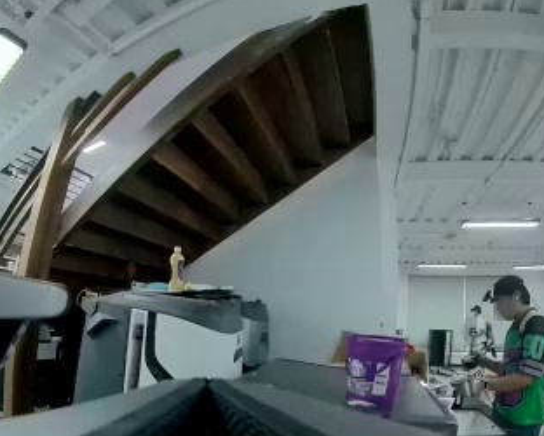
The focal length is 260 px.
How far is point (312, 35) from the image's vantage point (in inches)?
50.37

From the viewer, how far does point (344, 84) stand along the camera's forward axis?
180.2 centimetres

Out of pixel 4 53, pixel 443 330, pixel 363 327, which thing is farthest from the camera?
pixel 443 330

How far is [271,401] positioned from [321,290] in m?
2.031

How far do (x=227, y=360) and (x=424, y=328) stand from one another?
20.722ft

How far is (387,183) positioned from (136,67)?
2.205 m

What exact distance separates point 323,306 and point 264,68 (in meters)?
1.639

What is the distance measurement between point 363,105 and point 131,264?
215.3 centimetres

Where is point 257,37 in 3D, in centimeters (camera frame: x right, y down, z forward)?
(-3.8, -89.3, 120.6)

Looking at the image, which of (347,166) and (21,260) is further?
(347,166)

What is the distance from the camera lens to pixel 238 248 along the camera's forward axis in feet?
7.396

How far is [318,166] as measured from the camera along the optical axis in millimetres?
2262

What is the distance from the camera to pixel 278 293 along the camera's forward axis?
206.8 cm

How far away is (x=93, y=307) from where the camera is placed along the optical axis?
88.5 cm

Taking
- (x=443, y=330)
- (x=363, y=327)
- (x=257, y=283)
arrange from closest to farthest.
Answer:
(x=363, y=327), (x=257, y=283), (x=443, y=330)

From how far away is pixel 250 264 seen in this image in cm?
218.8

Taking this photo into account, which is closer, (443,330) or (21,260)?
(21,260)

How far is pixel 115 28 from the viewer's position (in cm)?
132.9

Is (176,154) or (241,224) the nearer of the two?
(176,154)

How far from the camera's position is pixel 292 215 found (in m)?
2.242

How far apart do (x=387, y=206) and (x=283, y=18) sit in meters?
1.658

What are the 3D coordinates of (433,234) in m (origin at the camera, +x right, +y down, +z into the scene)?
(2.631, 0.216, 4.161)

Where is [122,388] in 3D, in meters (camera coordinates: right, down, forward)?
(-0.534, 0.637, 0.752)
